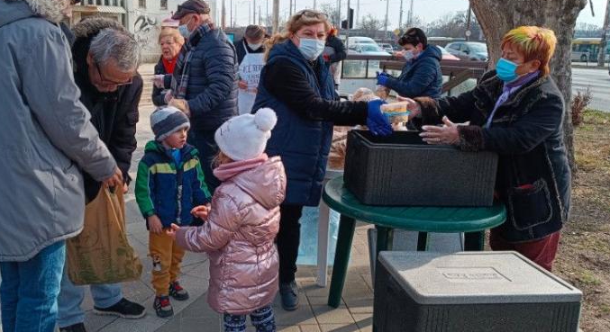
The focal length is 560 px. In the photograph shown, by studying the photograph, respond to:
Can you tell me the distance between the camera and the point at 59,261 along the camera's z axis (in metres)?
2.19

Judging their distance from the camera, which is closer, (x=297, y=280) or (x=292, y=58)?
(x=292, y=58)

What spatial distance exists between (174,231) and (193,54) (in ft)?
5.07

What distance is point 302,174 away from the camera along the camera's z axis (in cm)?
309

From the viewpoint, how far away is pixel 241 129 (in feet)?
7.64

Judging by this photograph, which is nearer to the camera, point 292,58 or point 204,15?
point 292,58

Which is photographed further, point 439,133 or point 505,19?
point 505,19

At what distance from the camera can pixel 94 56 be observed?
2425 mm

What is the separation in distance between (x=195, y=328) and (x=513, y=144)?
189 centimetres

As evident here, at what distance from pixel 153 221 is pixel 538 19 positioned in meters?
4.21

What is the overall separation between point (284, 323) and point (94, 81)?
65.7 inches

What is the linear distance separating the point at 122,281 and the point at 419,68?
318 centimetres

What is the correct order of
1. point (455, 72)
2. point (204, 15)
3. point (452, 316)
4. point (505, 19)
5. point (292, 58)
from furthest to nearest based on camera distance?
1. point (455, 72)
2. point (505, 19)
3. point (204, 15)
4. point (292, 58)
5. point (452, 316)

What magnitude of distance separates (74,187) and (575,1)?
5042 mm

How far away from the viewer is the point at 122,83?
252 cm

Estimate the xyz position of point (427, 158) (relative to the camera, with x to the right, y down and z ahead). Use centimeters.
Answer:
(55, -3, 254)

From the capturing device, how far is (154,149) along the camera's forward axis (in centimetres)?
288

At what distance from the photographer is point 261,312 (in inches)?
100

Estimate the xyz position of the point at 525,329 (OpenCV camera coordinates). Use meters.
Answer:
(0.81, 0.60, 2.08)

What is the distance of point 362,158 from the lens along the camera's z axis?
2.60 metres

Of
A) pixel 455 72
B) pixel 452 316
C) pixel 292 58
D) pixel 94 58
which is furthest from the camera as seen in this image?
pixel 455 72

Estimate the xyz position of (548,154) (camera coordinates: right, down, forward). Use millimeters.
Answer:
(1129, -55, 2645)

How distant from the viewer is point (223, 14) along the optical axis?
1708 inches
